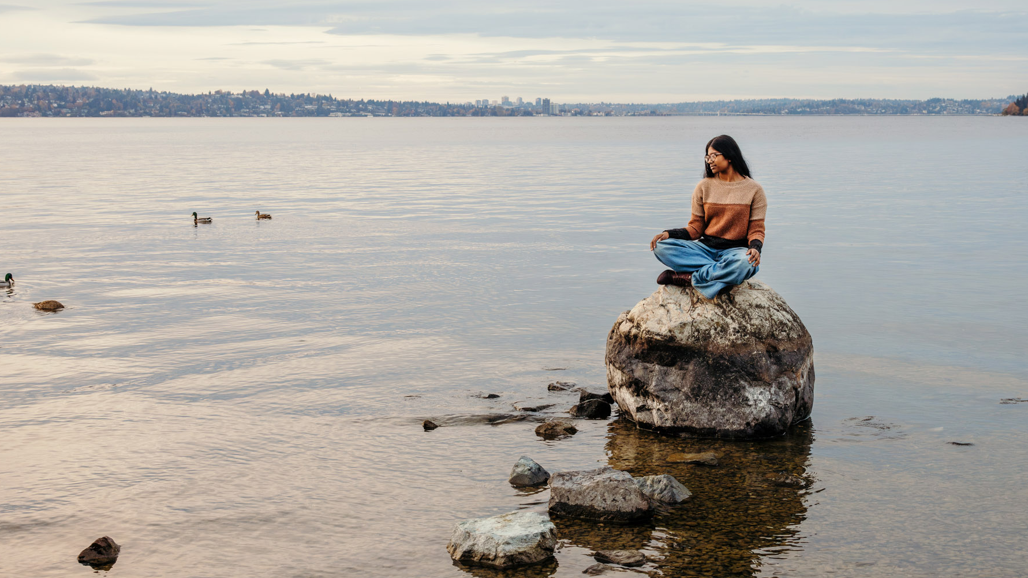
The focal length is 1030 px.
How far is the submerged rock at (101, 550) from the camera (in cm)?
908.6
